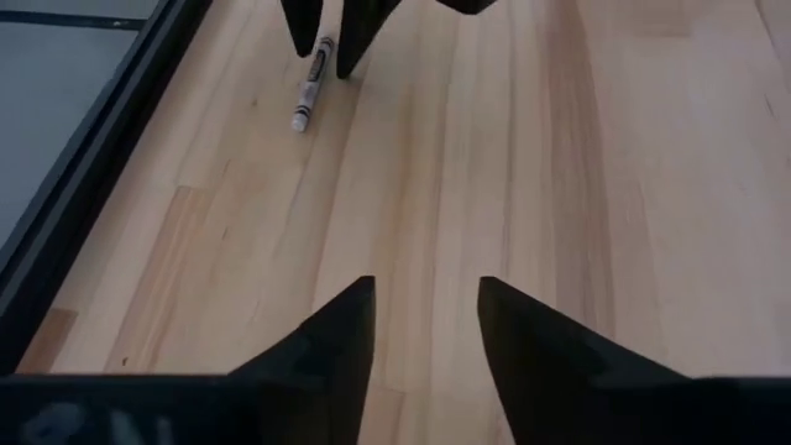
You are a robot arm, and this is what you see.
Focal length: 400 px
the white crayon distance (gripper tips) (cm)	19
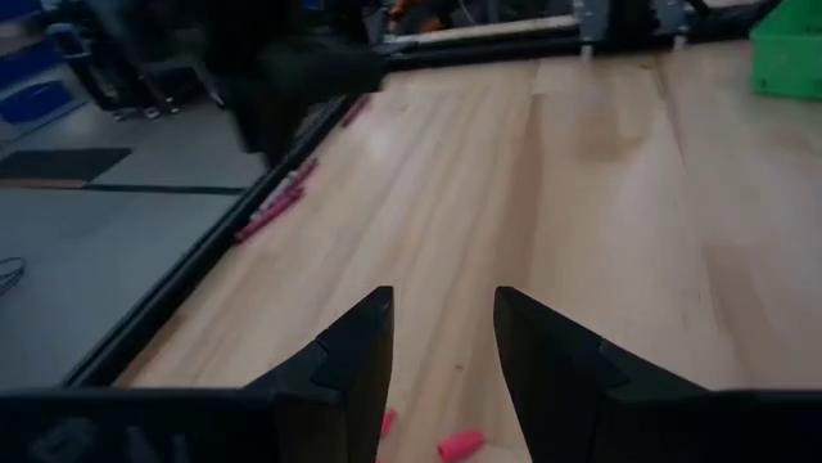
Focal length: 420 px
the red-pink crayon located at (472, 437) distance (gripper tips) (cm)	14
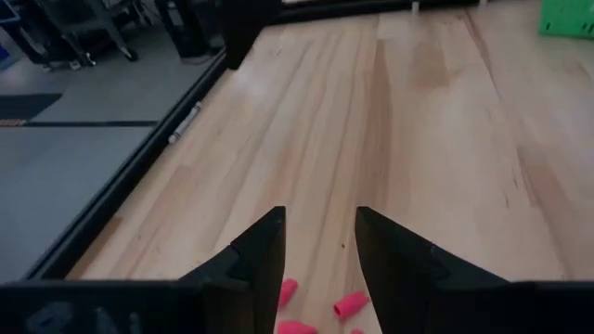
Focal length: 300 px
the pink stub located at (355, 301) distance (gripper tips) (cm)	12
